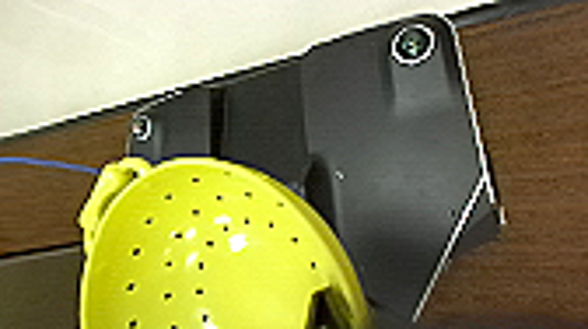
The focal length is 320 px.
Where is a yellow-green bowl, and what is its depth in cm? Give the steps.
Position in the image: (197, 257)
Edges: (85, 243), (337, 243)
Apparent size = 337 − 85 = 252 px
Actual size ≈ 11.9 cm
Depth = focal length × actual size ÷ apparent size = 320 × 11.9 ÷ 252 = 15.1 cm
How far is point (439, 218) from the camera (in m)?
0.38
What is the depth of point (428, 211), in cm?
39.1
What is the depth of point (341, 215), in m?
0.44
